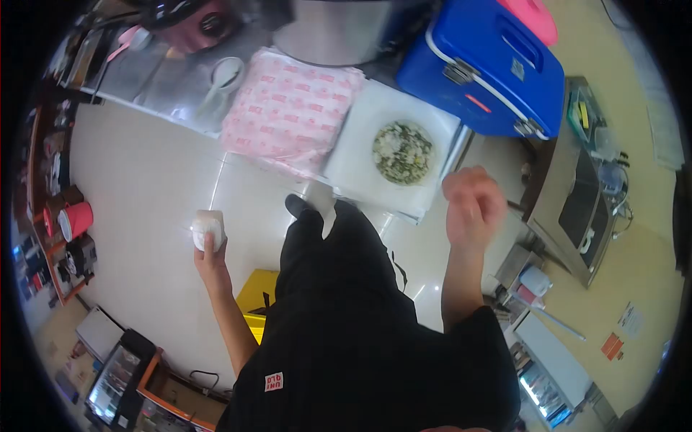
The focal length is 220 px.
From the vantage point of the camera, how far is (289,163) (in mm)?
491

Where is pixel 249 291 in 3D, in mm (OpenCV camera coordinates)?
(-645, 454, 1234)

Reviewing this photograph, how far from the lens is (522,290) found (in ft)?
5.491

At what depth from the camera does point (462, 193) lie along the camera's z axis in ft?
0.668

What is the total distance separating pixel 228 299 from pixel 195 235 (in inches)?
5.73

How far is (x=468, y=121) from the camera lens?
1.590 feet

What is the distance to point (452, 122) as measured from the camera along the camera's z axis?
19.46 inches

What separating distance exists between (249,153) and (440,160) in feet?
1.570

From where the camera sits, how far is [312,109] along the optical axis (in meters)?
0.476

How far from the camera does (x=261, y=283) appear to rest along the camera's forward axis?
128.8 centimetres

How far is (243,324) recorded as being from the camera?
38.7 cm

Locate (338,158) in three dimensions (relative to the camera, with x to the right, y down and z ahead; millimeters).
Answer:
(-34, -145, 514)

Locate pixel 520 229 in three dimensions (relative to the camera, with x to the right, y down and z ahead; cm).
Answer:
(163.0, 10.7, 170.3)

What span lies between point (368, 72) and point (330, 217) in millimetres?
1015

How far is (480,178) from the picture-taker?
0.630 ft
